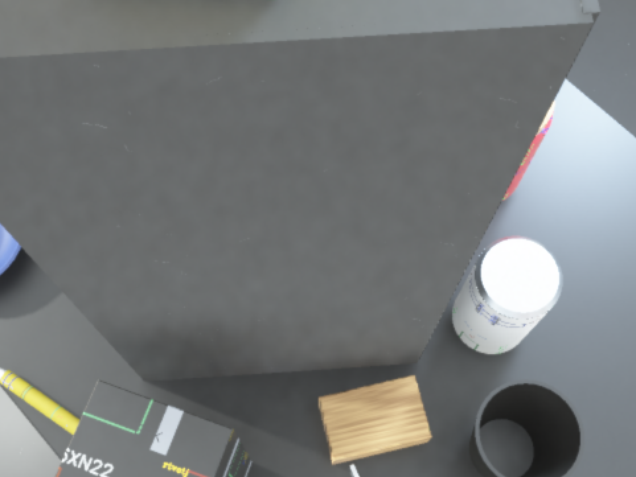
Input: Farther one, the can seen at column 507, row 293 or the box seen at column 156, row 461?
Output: The can
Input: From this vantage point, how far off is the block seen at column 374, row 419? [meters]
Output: 0.700 m
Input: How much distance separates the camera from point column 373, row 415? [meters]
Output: 0.701 m
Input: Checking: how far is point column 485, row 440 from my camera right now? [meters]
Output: 0.723 m
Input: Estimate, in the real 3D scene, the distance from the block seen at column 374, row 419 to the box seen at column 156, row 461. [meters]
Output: 0.220 m
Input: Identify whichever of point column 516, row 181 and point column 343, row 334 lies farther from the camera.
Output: Point column 516, row 181
